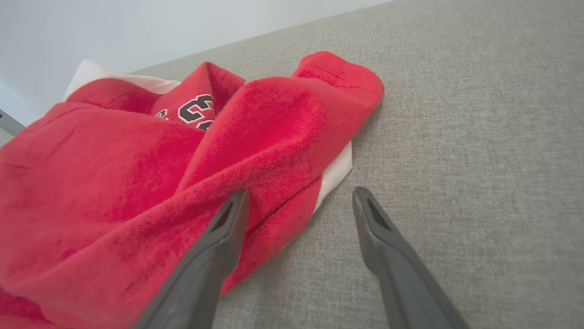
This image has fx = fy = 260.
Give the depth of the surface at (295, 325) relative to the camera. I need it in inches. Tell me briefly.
Seen from the camera, the surface at (295, 325) lies at a depth of 4.0 in.

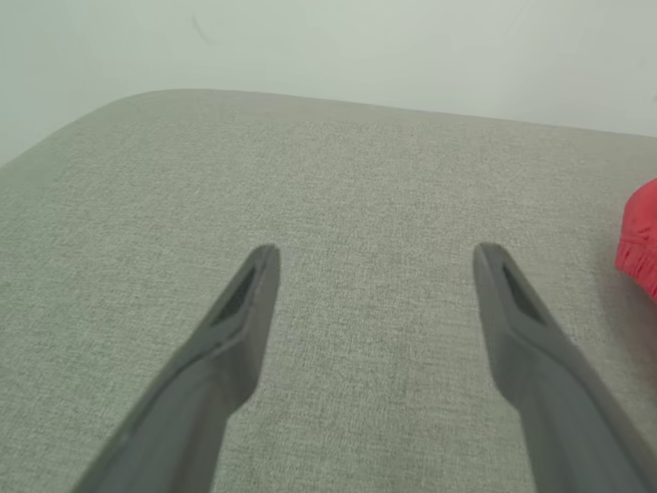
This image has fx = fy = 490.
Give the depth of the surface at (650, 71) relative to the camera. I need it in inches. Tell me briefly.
Seen from the camera, the surface at (650, 71) lies at a depth of 21.6 in.

